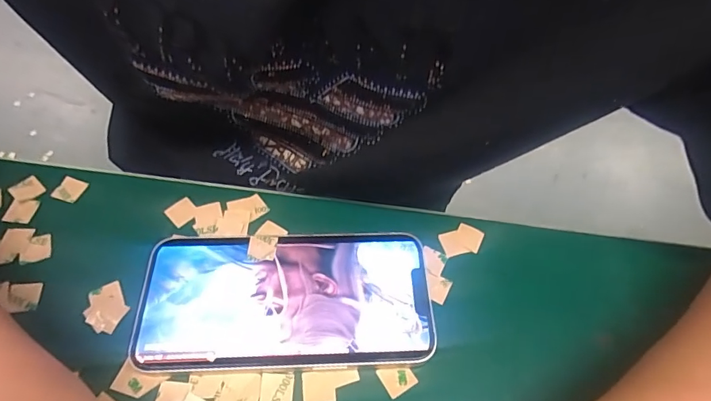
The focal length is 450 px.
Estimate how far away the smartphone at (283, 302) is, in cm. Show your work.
Edge pixels: (137, 309), (431, 302)
True span across the view ≈ 15.1 cm
Span in pixels = √((431 − 137)² + (309 − 302)²) = 294 px
Depth = focal length × true span ÷ span in pixels = 450 × 15.1 ÷ 294 = 23.1 cm
